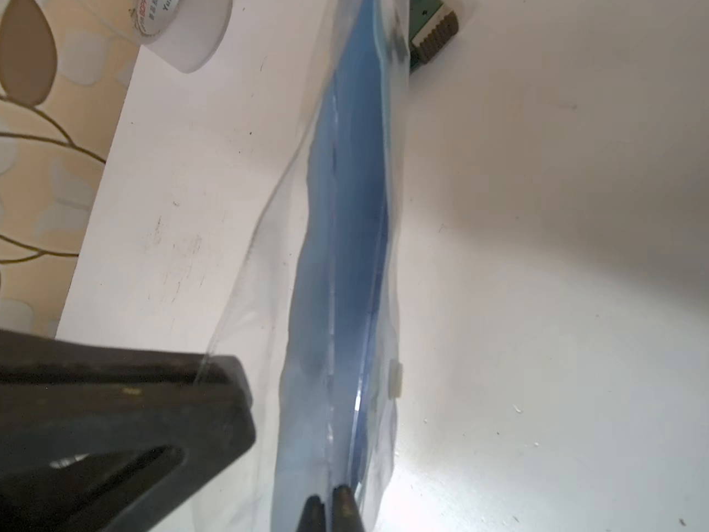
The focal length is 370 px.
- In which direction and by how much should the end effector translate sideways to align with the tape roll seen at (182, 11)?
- left 0.128 metres
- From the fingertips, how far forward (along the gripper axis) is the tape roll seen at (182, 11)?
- 0.342 metres
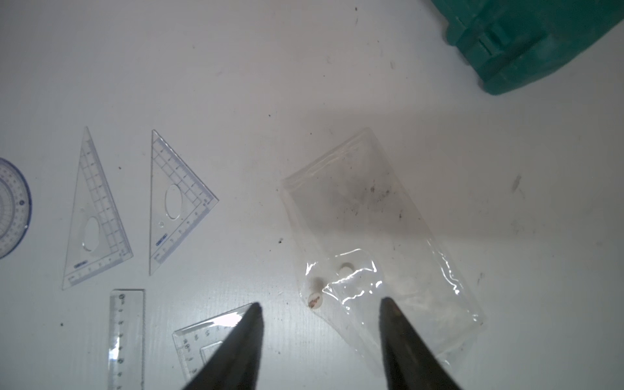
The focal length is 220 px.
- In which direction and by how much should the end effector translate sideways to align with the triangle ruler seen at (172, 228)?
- left 0.127 metres
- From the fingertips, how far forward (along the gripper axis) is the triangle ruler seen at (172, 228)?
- 0.093 metres
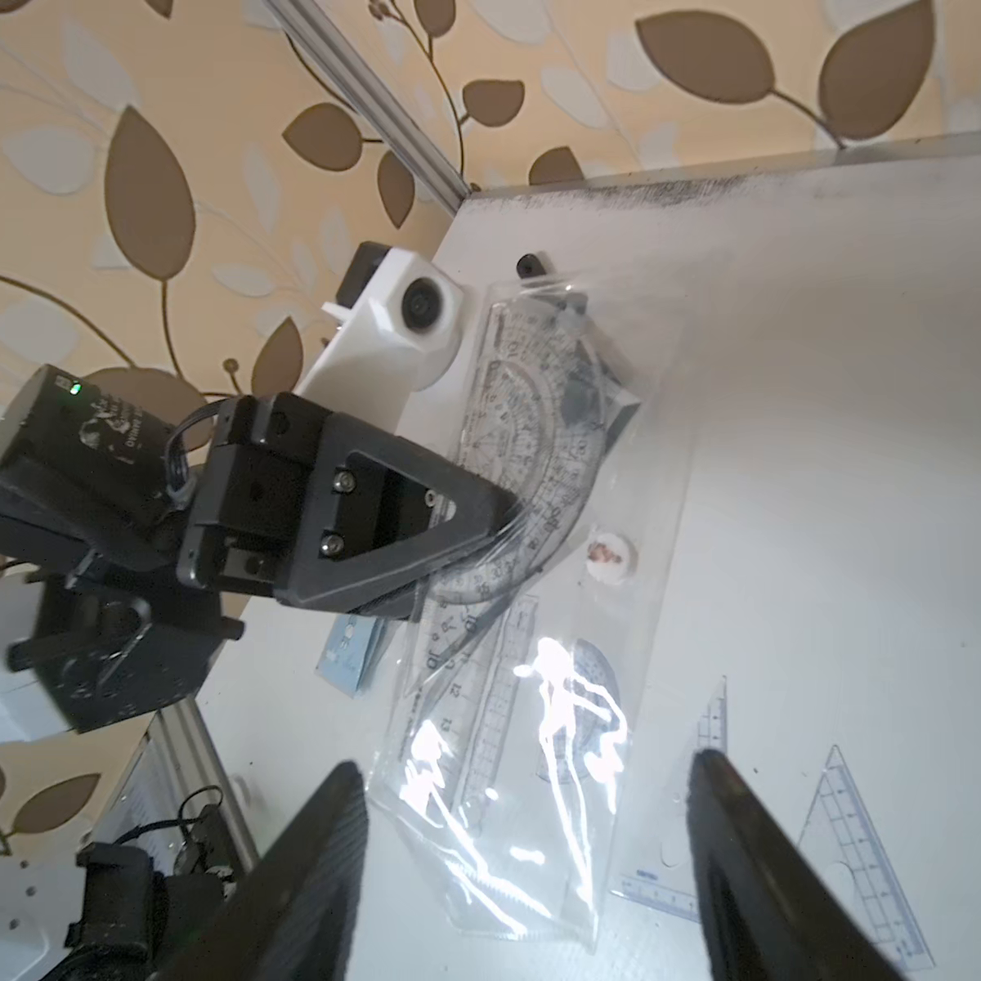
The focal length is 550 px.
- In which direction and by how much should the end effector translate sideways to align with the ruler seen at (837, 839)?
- right 0.156 metres
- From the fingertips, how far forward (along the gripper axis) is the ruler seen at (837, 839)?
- 0.106 metres
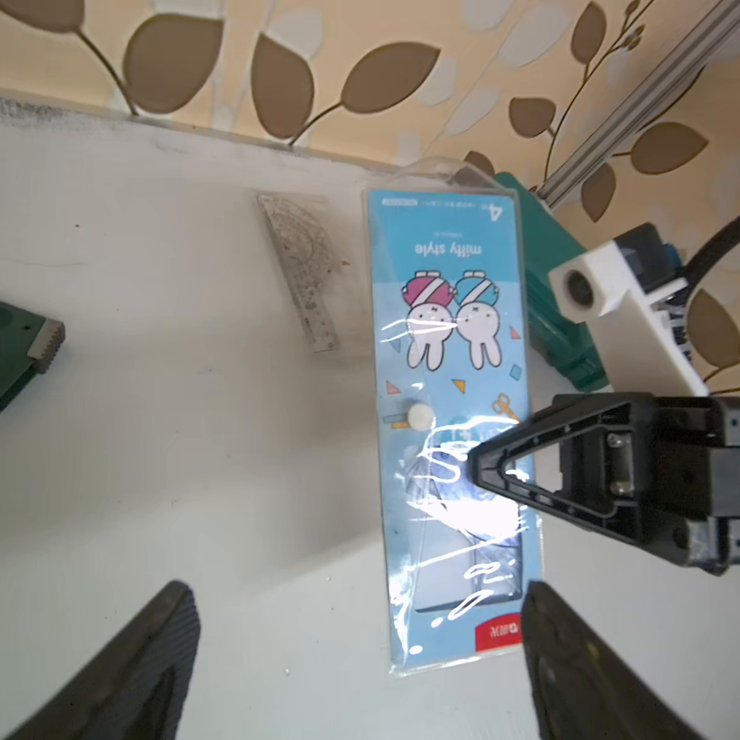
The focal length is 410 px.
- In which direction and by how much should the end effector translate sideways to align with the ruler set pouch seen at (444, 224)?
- right 0.044 metres
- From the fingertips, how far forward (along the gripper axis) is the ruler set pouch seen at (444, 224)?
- 0.157 metres
